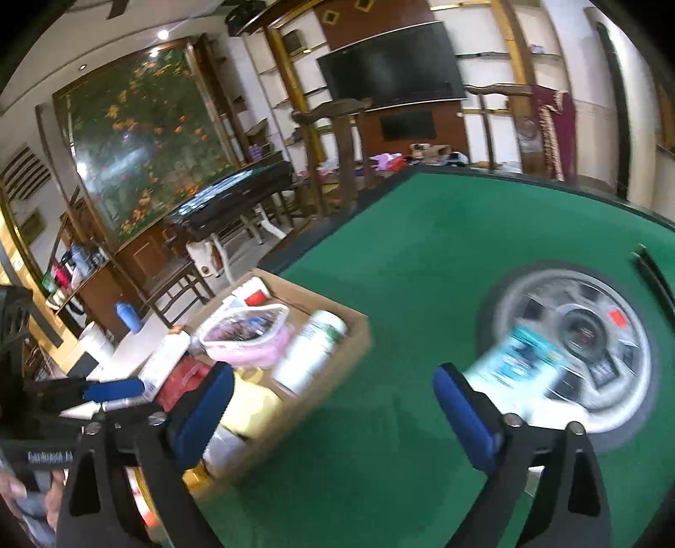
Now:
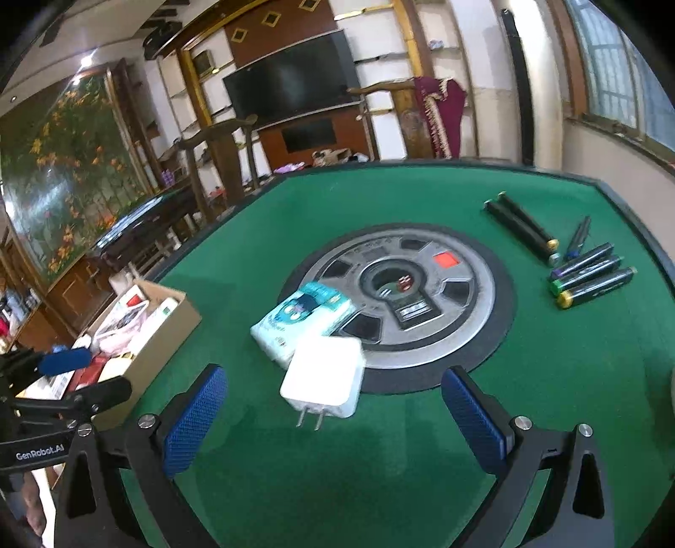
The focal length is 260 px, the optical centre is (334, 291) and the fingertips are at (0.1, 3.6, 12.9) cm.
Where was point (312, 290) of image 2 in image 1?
[529, 339]
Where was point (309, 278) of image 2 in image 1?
[503, 314]
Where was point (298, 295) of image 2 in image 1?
[515, 343]
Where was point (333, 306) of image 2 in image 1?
[553, 363]
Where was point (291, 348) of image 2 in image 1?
[523, 409]
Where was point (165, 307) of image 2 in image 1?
[327, 326]
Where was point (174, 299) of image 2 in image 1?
[336, 316]
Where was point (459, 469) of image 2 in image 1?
out of view
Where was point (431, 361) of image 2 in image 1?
[617, 427]
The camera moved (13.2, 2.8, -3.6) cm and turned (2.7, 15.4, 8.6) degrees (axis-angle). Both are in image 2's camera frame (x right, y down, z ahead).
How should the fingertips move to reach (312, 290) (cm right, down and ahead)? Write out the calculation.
Match in image 1: (529, 339)
Lens distortion: too large to triangulate
Estimated depth: about 23.2 cm
Right of the camera = (x - centre x) * depth / focal length = (312 - 334) * 23.2 / 260 = -2.0 cm
Down from the camera = (y - centre y) * depth / focal length = (290 - 291) * 23.2 / 260 = -0.1 cm
From the fingertips = (right, down, depth) - fingertips = (-2.0, -0.1, 23.2) - (0.1, 3.6, 12.9) = (-2.1, -3.7, 10.3) cm
If I closed now, would that point be between the fingertips? no
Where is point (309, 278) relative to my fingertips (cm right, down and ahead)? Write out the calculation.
Match in image 1: (503, 314)
Lens distortion: too large to triangulate
Estimated depth: about 28.1 cm
Right of the camera = (x - centre x) * depth / focal length = (309 - 334) * 28.1 / 260 = -2.7 cm
Down from the camera = (y - centre y) * depth / focal length = (278 - 291) * 28.1 / 260 = -1.4 cm
From the fingertips = (right, down, depth) - fingertips = (-2.7, -1.4, 28.1) - (0.1, 3.6, 12.9) = (-2.8, -5.0, 15.2) cm
If I closed now, would that point be between the fingertips? no
